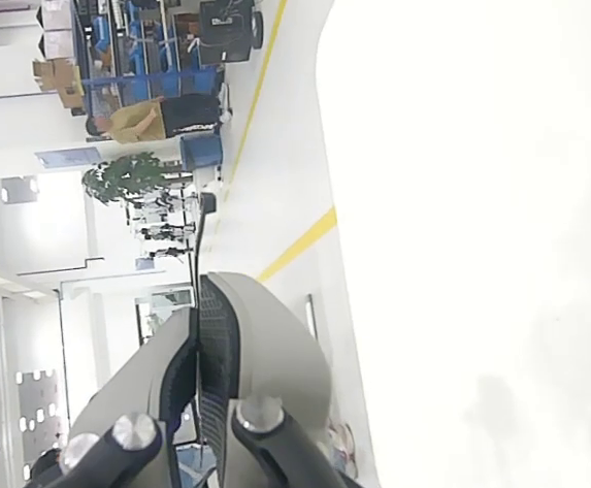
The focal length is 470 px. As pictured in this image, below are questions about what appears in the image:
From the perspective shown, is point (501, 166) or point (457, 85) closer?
point (501, 166)

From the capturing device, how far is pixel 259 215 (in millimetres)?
4212

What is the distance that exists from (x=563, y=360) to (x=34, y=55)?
5.997 m

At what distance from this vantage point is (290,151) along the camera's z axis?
3.236m

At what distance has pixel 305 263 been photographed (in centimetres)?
309.8

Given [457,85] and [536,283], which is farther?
[457,85]

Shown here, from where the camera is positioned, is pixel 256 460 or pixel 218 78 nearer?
pixel 256 460

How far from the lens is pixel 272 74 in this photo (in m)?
3.499

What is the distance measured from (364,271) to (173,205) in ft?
21.319

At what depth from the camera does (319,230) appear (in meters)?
2.794

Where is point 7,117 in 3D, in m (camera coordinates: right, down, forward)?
(-3.199, -1.413, 4.717)

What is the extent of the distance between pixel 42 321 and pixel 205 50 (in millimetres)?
5478

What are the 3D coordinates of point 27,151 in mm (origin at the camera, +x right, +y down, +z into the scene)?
(-3032, -1051, 4798)

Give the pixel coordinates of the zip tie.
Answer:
[197,263]

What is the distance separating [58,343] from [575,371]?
8.002 metres

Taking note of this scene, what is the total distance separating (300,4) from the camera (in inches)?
112.63

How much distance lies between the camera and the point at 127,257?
7.261 metres

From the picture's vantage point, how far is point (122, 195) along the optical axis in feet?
19.375
